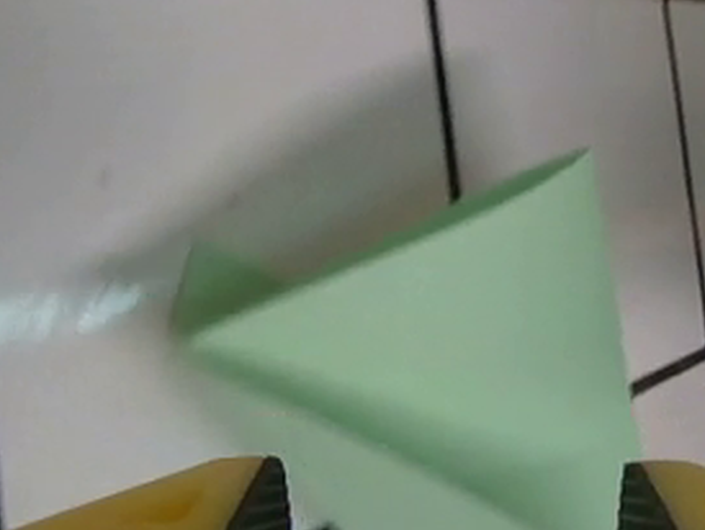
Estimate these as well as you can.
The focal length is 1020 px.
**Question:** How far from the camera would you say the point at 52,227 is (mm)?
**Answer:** 144

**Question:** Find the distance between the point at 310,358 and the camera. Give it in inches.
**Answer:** 6.7

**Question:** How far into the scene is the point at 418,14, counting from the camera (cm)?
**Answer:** 19.8

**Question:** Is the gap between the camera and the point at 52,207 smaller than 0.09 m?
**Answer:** nope

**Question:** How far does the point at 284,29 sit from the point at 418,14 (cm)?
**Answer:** 3.6

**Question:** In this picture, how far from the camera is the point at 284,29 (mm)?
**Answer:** 174

